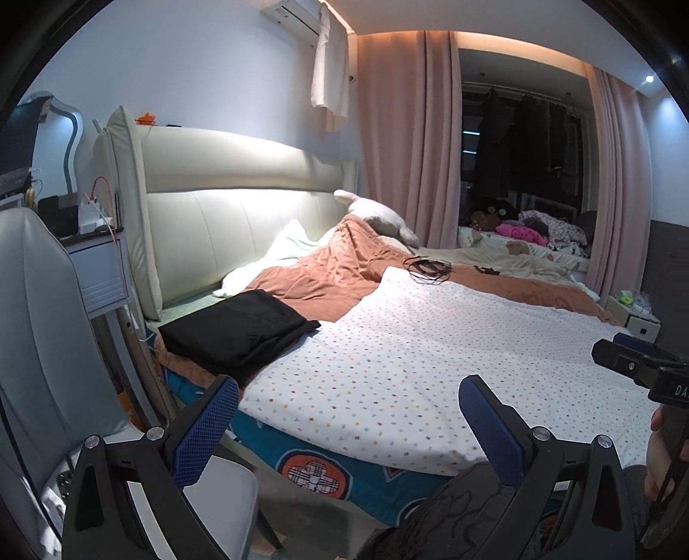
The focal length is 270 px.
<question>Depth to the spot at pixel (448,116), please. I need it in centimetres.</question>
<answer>~144.6 centimetres</answer>
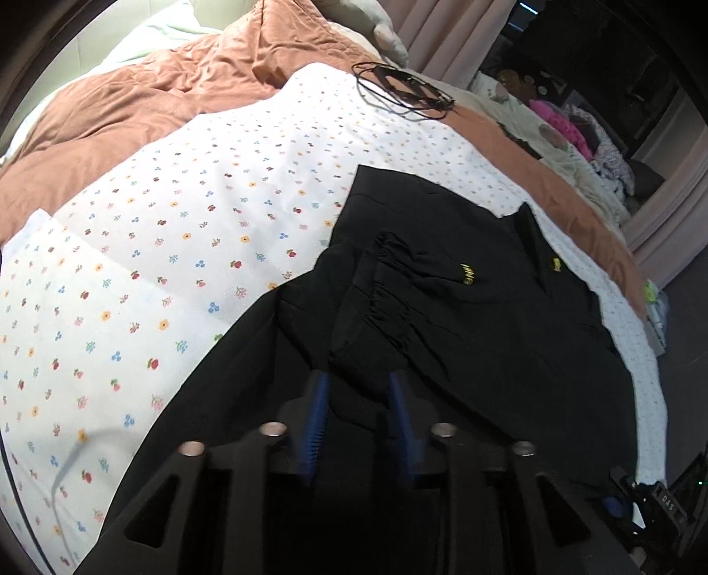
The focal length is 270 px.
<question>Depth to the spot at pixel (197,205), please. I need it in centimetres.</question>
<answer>~18.4 centimetres</answer>
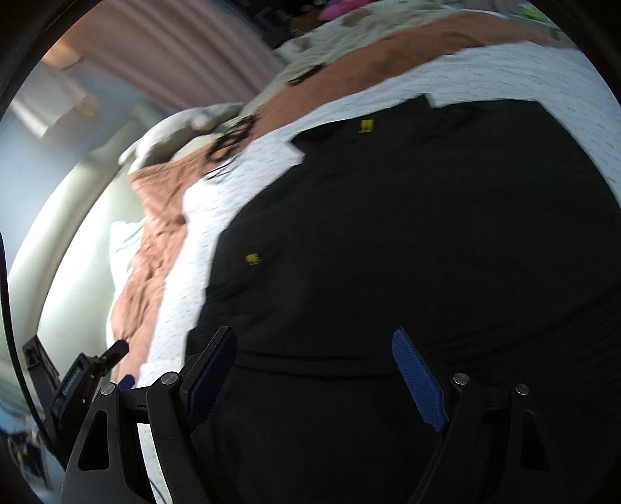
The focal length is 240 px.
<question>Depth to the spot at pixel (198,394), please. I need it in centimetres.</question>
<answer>~6.1 centimetres</answer>
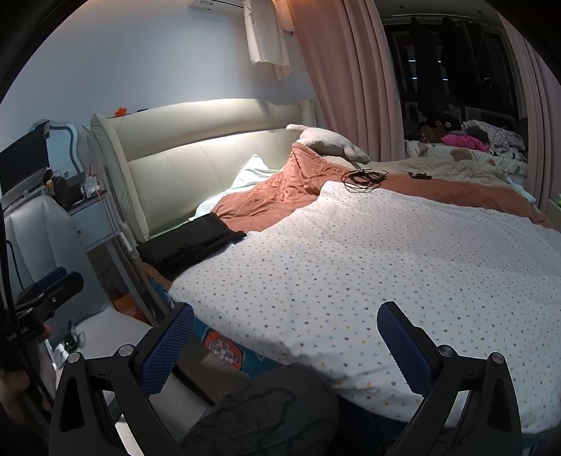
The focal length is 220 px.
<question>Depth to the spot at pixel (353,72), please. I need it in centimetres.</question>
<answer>~138.2 centimetres</answer>
